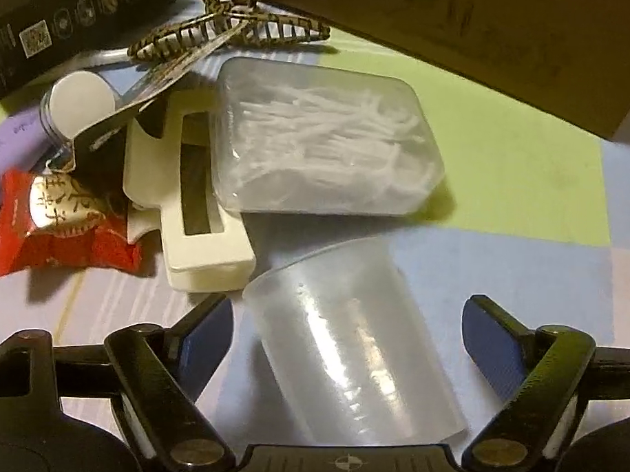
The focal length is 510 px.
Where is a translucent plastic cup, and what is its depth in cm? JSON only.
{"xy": [350, 352], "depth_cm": 15.9}
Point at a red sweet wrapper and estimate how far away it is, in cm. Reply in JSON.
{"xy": [52, 221], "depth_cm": 18.0}
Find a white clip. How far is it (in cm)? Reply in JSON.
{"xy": [205, 262], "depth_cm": 17.2}
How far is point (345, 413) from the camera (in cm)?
15.1
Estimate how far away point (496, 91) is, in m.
0.25
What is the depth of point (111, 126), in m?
0.17
